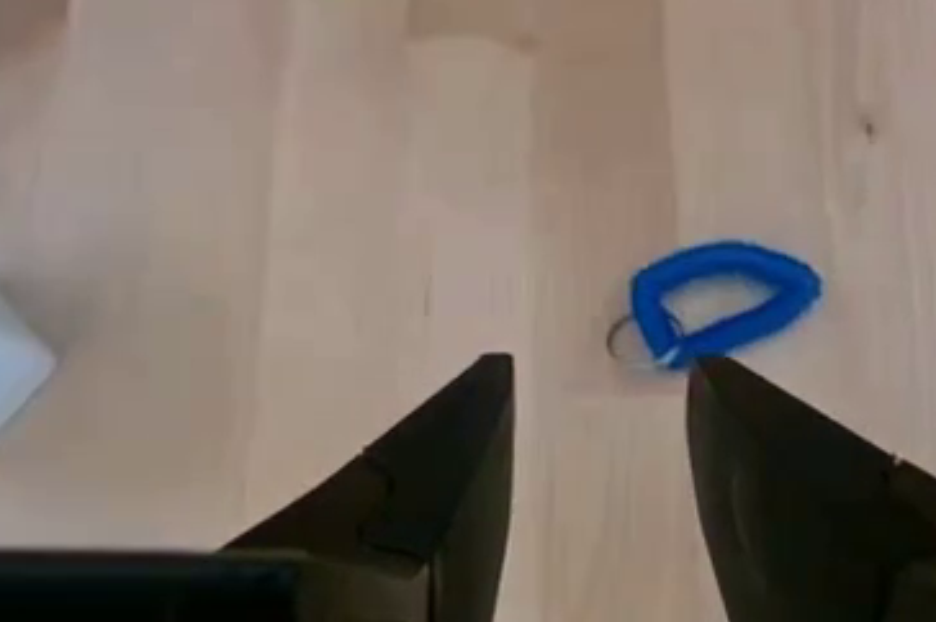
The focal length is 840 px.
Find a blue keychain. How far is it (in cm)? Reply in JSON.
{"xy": [734, 258], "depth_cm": 25.5}
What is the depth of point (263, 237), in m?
0.288
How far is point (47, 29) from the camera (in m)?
0.327
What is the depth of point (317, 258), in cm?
28.3
